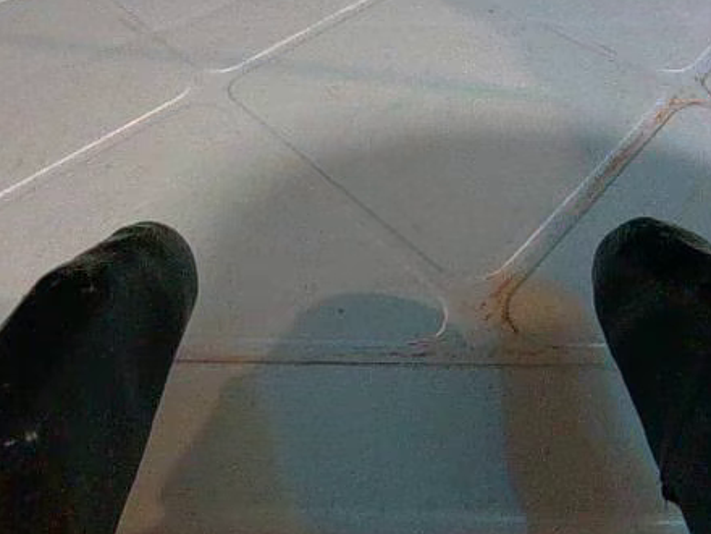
More than 0.09 metres between the camera and the spot at pixel column 325, row 376?
yes

From the camera's point of view, how much farther is the spot at pixel column 280, row 172 than the spot at pixel column 117, row 416 in m?
approx. 0.090 metres

distance from the spot at pixel column 325, row 376 to the spot at pixel column 280, row 172 in m?
approx. 0.063 metres

the camera and the spot at pixel column 34, row 308 more than 0.041 metres apart?
yes

Range to the spot at pixel column 708, row 73 in m?
approx. 0.194 metres

Estimate depth: the spot at pixel column 590, row 175. (in m)
approx. 0.163 metres

Say the depth of the spot at pixel column 159, row 394. (in m)
approx. 0.092 metres

I want to know how far the spot at pixel column 590, row 175 is from the spot at pixel column 117, row 416. (in m)
approx. 0.128 metres

